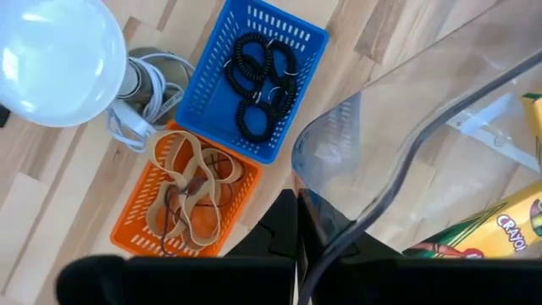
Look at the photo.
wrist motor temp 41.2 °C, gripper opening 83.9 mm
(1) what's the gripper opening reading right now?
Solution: The gripper opening reads 83.9 mm.
(2) I want to know how far pixel (142, 28) is from the camera.
Solution: 337 millimetres
(3) Depth of the yellow crayon box located at (495, 224) from the viewer?
Solution: 173 millimetres
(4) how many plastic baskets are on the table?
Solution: Two baskets
(5) hey which is further back, pixel (343, 250) or pixel (495, 151)
Solution: pixel (495, 151)
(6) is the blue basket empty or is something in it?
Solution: It's not empty, there's a black coiled cord in it.
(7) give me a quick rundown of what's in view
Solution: A wood-patterned surface holds a blue basket with a black coiled cord and an orange basket with tan bands. A white round dish and a bundled white cable are on the left, and yellow Crayola packaging is on the right. A large clear curved piece and dark gripper parts are in the foreground.
